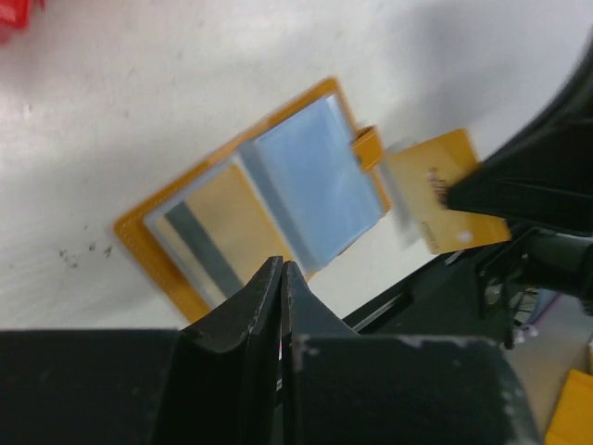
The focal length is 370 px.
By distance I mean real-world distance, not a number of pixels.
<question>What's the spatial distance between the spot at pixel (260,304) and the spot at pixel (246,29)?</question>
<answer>My estimate is 16.3 centimeters.</answer>
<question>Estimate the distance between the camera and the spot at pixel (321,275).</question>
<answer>About 25.6 centimeters from the camera.</answer>
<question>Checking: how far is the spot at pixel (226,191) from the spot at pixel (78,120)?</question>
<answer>I get 7.5 centimeters.</answer>
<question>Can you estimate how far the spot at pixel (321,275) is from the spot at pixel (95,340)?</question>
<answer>They're about 22.7 centimeters apart.</answer>
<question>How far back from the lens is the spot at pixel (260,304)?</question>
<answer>The camera is 9.5 centimeters from the spot at pixel (260,304).</answer>
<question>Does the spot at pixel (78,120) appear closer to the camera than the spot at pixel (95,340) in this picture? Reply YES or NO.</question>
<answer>NO</answer>
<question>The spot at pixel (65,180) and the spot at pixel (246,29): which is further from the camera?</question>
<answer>Looks like the spot at pixel (246,29).</answer>
